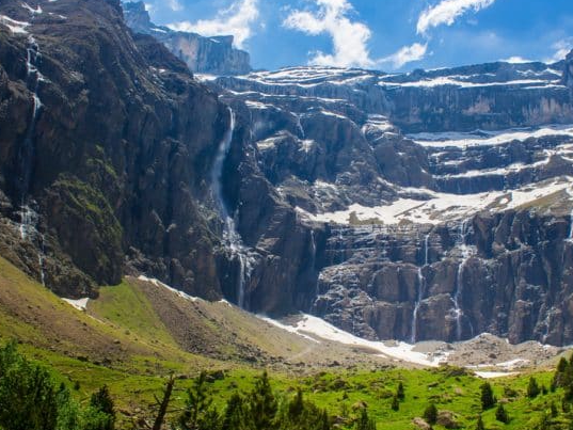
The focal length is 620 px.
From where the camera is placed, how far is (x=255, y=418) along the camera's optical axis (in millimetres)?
41371

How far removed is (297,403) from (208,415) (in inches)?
627

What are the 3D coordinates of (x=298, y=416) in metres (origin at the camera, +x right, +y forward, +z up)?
(0.92, 46.87, -15.30)

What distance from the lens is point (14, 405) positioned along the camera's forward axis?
1870 inches

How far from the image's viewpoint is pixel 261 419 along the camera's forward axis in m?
41.1

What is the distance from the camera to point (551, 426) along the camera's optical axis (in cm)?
7585

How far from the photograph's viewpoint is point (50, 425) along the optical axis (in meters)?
48.5

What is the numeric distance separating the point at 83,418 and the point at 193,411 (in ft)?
119

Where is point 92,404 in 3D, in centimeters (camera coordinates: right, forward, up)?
(-2142, 6955, -2102)

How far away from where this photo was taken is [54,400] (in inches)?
2059

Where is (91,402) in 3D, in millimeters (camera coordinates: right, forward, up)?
(-22224, 71783, -21448)

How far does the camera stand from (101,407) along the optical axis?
2681 inches

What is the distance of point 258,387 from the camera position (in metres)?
42.7

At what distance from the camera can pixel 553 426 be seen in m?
76.6
